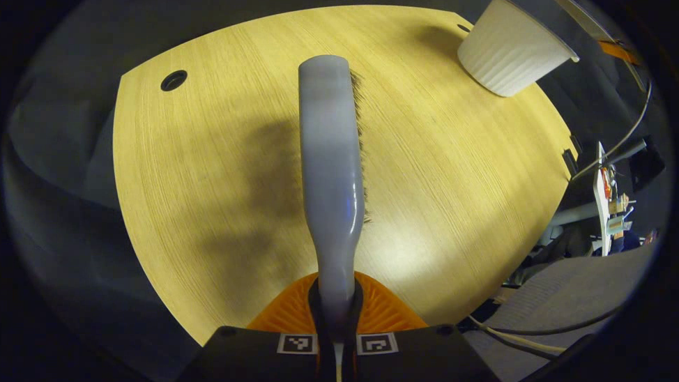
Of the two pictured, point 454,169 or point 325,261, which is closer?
point 325,261

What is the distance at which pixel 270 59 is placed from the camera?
0.321 meters

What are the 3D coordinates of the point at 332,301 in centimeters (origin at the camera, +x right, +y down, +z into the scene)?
(-0.3, 6.9, 10.7)

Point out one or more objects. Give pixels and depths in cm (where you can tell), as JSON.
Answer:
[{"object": "white garbage bin", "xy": [514, 50]}, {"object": "wooden tabletop", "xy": [447, 158], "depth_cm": 32.4}, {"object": "broom", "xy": [330, 158]}]

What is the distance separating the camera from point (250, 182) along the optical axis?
0.274 metres

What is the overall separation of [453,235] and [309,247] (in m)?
0.211

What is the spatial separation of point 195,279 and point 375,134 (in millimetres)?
355

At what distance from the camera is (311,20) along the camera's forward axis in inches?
14.40

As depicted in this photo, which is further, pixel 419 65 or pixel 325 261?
pixel 419 65

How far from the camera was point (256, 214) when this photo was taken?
0.876 feet

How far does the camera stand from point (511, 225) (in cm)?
31.5

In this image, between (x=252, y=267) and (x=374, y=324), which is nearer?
(x=374, y=324)

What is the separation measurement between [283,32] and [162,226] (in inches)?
18.88

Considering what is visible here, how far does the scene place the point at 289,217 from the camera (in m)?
0.271

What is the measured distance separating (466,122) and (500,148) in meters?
0.099

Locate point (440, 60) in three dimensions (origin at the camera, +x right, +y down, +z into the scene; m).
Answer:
(0.241, -0.337, 0.389)

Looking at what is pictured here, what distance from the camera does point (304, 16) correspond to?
368 millimetres

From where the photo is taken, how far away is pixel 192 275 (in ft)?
0.772
